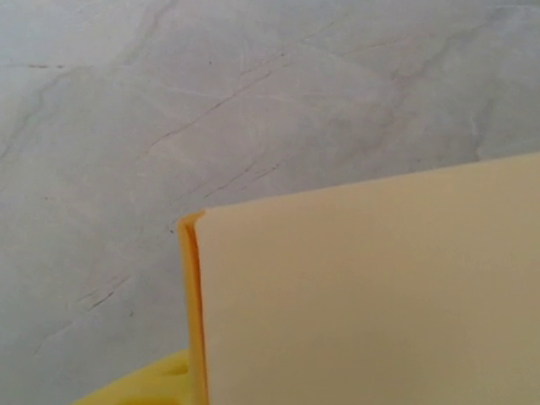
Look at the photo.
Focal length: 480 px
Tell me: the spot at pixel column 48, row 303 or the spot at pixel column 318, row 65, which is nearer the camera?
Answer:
spot at pixel column 48, row 303
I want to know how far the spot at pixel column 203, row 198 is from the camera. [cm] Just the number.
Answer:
17.1
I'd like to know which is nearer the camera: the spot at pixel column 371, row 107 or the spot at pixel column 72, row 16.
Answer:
spot at pixel column 371, row 107
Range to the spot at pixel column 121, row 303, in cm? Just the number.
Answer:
15.8
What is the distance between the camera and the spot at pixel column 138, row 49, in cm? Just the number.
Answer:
20.4
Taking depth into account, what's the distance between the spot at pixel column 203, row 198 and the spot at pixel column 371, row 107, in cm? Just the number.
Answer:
7.1
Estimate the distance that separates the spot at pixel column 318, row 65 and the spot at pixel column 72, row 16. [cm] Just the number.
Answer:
12.0
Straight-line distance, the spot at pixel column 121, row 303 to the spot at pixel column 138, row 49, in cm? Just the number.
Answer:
11.1
